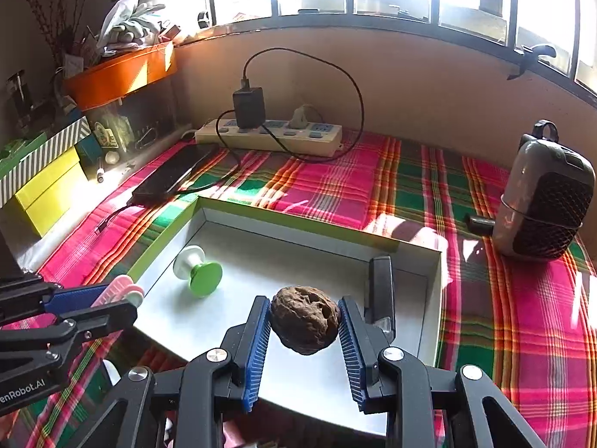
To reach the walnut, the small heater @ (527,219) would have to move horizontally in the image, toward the left.
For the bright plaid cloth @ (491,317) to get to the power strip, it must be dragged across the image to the left.
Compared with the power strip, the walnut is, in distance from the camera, closer.
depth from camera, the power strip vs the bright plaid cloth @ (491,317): farther
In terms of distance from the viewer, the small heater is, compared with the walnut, farther.
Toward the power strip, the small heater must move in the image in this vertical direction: up.
